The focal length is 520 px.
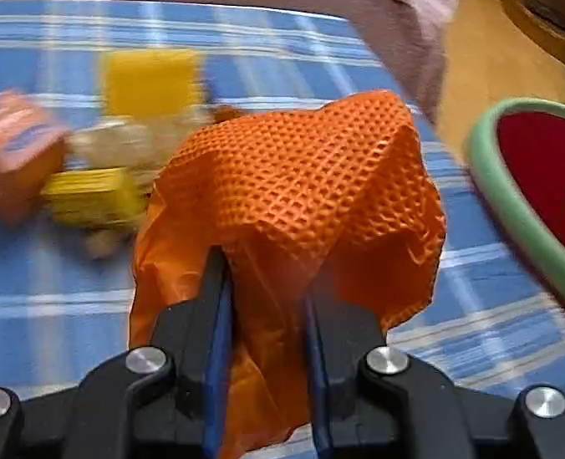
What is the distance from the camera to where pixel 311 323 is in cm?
9.4

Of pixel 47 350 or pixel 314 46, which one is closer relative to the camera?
pixel 47 350

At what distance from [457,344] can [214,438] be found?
0.238 meters

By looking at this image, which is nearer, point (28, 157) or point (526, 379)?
point (28, 157)

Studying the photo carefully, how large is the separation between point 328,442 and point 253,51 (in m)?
0.383

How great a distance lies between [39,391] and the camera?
199mm

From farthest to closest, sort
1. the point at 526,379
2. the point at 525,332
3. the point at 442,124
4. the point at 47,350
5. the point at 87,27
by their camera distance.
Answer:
1. the point at 442,124
2. the point at 87,27
3. the point at 525,332
4. the point at 526,379
5. the point at 47,350

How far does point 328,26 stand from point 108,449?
482 millimetres

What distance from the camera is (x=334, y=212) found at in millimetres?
102

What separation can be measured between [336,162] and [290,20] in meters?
0.401

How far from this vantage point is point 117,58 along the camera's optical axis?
0.239 meters

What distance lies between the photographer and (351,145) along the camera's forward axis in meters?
0.112

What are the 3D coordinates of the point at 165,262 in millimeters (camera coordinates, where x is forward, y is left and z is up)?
(116, 27, -8)

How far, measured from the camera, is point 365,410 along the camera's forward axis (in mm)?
76

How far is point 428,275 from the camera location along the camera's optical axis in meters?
0.121

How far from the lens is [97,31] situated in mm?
366

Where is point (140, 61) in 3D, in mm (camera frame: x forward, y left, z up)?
(242, 72, 83)
